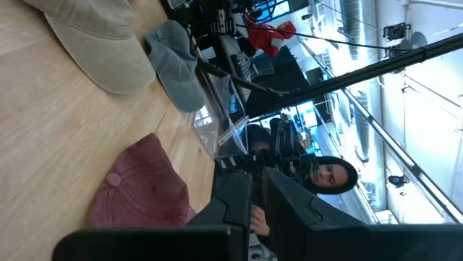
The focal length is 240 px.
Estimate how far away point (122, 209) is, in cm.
28.4
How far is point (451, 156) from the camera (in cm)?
309.5
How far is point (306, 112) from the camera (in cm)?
467.8
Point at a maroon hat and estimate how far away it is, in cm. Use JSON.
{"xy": [142, 194], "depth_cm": 31.9}
